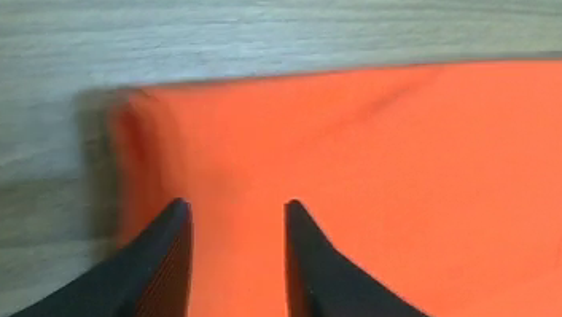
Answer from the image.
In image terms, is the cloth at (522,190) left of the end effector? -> No.
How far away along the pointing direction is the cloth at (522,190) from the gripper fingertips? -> 8.6 cm from the fingertips.
